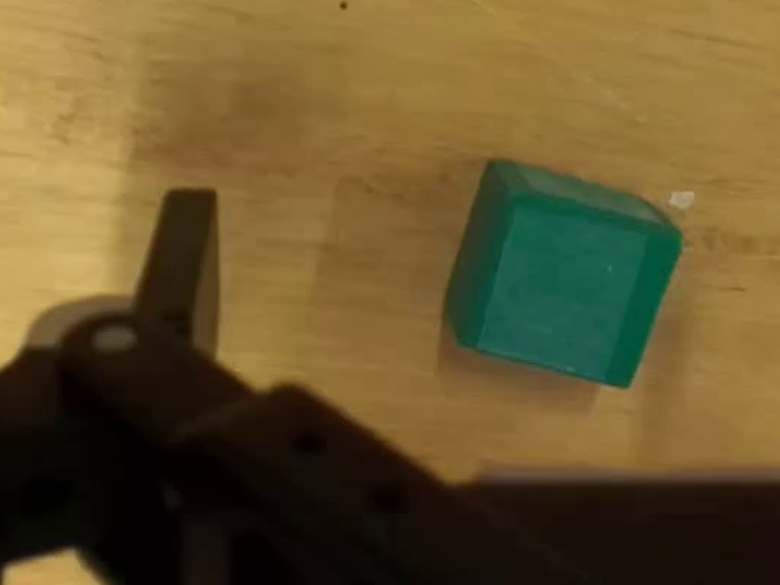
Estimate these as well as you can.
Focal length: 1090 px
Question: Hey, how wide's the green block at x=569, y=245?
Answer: 3.9 centimeters

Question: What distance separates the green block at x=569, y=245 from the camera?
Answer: 19.6 centimeters

